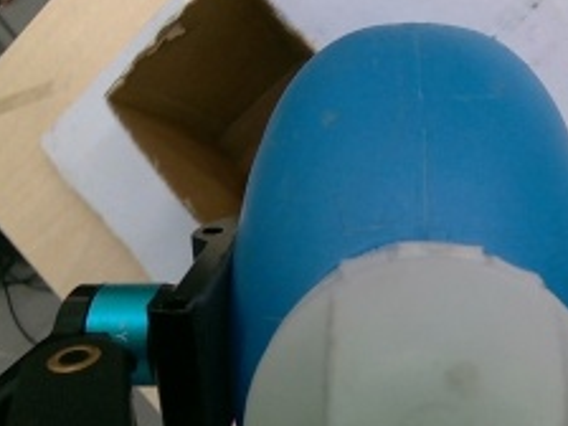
Which sits closer to the camera, the spot at [153, 264] or the spot at [280, 282], in this frame?
Answer:
spot at [280, 282]
How far away does the spot at [232, 368] sit from the point where this was shot? [centimeters]
Answer:
8.9
Of the spot at [201, 406] and the spot at [125, 87], which is a longer way from the camera?
Answer:
spot at [125, 87]
Can you estimate how far the spot at [280, 282] is from the spot at [87, 166]? [centimeters]
Answer:
44.4
At what distance from the camera does the spot at [87, 166] appear? [centimeters]
Answer:
49.1
